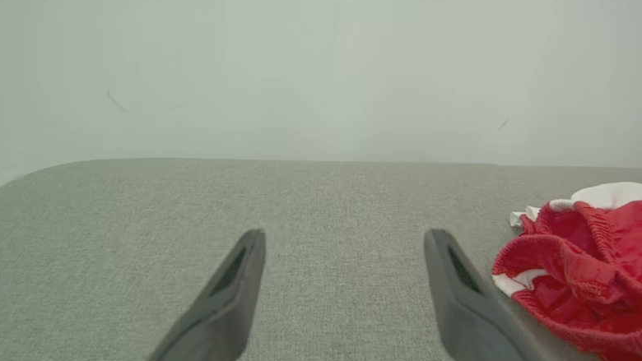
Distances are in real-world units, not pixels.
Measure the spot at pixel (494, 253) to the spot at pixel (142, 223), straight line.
26.7 centimetres
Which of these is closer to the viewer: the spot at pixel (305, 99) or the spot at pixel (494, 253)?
The spot at pixel (494, 253)
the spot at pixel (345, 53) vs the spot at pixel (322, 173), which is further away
The spot at pixel (345, 53)
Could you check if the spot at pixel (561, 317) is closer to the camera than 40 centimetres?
Yes
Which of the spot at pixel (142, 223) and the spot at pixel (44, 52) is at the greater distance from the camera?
The spot at pixel (44, 52)
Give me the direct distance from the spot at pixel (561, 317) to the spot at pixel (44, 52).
62.3 centimetres
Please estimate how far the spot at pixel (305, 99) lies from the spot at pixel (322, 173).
16.8 centimetres
